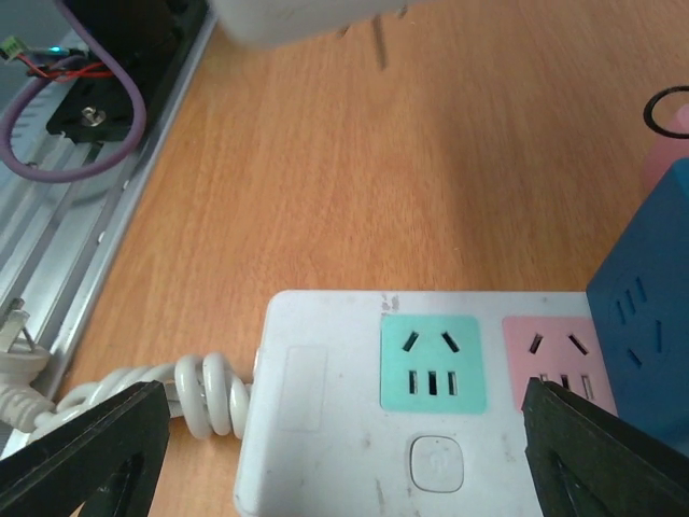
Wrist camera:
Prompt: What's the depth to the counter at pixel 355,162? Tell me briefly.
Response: Close to 24.4 cm.

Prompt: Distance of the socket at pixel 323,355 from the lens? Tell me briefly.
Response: 14.7 cm from the camera.

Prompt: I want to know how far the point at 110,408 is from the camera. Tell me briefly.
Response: I'd estimate 7.7 cm.

